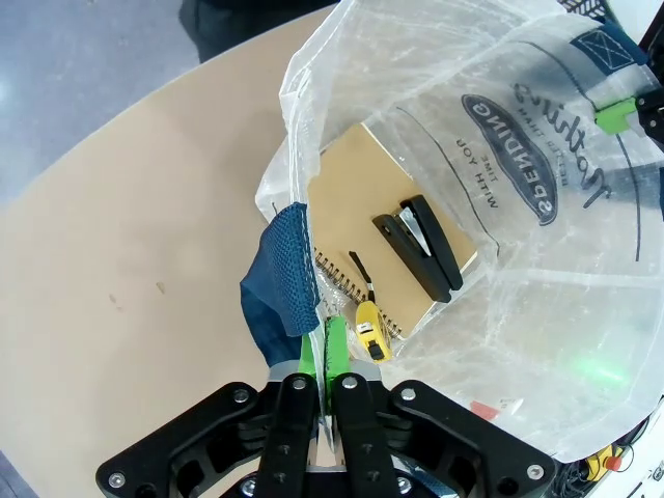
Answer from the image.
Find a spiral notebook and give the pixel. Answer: x=358, y=198
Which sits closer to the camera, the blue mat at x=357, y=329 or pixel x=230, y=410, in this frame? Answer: no blue mat visible
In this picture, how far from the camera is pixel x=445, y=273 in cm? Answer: 38.5 centimeters
